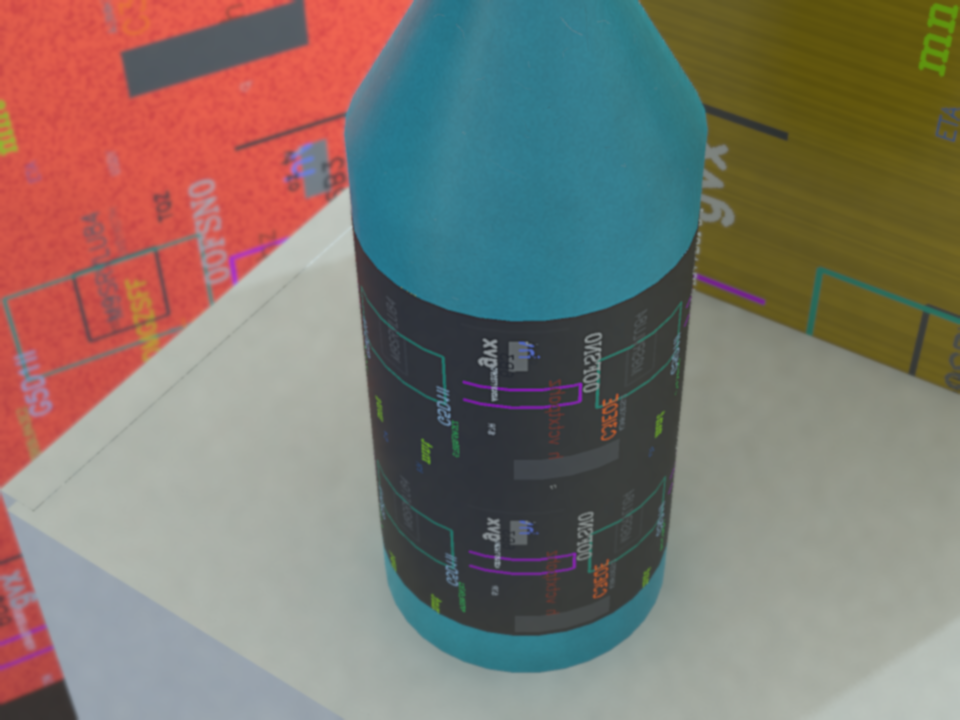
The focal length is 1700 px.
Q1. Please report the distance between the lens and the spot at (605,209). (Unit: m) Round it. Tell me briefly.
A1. Looks like 0.30 m.

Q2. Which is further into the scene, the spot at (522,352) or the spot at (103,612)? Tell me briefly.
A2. My answer is the spot at (103,612).

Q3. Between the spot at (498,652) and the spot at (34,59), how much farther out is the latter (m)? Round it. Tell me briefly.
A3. Just about 0.52 m.

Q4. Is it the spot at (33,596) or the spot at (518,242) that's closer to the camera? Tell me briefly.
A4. The spot at (518,242), it seems.

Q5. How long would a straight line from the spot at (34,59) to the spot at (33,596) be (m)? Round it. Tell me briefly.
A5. I get 0.43 m.

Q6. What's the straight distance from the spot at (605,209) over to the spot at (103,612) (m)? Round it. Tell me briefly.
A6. About 0.20 m, straight-line.

